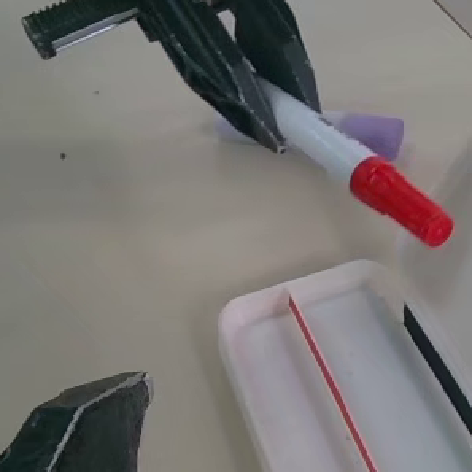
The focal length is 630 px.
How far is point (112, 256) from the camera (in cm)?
32.1
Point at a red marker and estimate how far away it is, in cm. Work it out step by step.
Position in the image: (348, 159)
Edge pixels: (273, 111), (450, 232)
Size in the image = √((450 − 273)² + (232 − 111)²) = 214 px
Physical size ≈ 9.0 cm
Distance from the camera = focal length × physical size / size in the image = 630 × 9.0 / 214 = 26.5 cm
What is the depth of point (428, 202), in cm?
24.0
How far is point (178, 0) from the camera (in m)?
0.237
